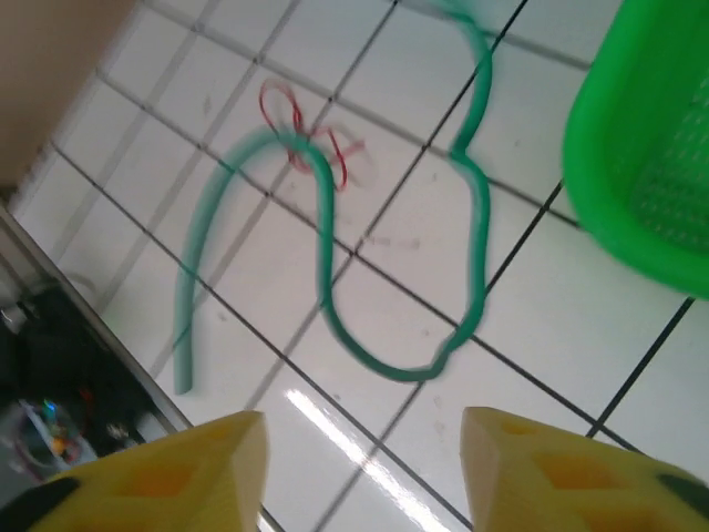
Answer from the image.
Q: Depth of the green basket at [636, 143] from the viewer, in centimetres? Say it as you would aloud.
A: twenty-seven centimetres
Q: Is the gripper currently to the right of the green basket, so that it must move left?
A: no
